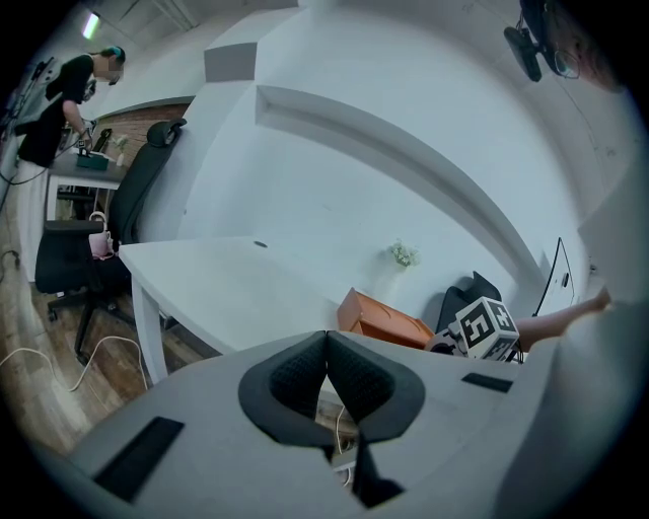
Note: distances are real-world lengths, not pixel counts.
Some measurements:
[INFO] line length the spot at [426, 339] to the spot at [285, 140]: 104.0cm
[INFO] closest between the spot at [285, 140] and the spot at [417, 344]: the spot at [417, 344]
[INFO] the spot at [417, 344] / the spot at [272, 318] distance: 32.2cm
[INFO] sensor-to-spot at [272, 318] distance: 27.2cm
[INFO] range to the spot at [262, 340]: 21.2cm
